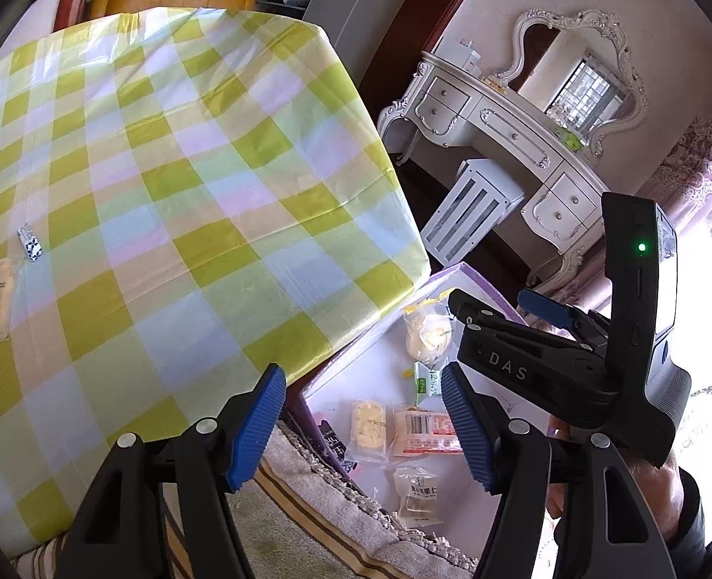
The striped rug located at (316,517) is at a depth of 11.4 cm.
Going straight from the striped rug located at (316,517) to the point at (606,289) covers 121.5 cm.
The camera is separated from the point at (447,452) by 28.8 cm.
